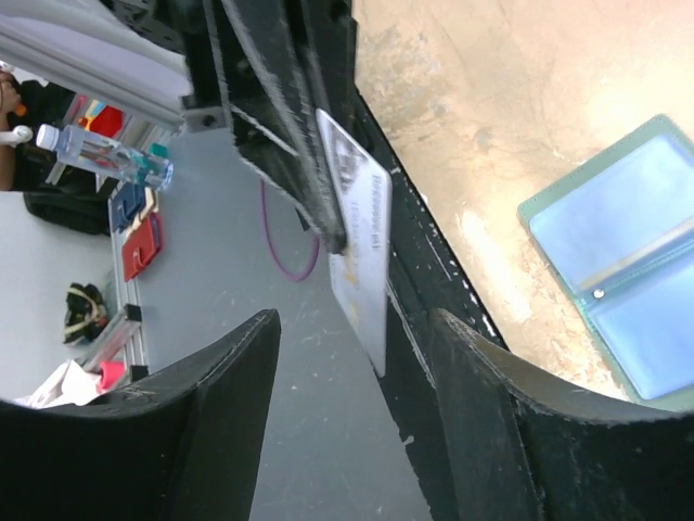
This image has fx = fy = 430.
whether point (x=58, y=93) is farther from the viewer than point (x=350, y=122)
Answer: yep
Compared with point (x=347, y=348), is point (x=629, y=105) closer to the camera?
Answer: yep
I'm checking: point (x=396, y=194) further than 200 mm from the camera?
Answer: yep
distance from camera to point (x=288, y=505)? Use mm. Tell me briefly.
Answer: Maybe 410 mm.
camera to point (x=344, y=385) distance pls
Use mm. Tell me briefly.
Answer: Close to 389 mm.
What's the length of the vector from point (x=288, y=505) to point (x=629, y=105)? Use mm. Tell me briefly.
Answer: Looks like 437 mm.
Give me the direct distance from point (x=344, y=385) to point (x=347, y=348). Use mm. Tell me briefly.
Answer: The distance is about 33 mm.
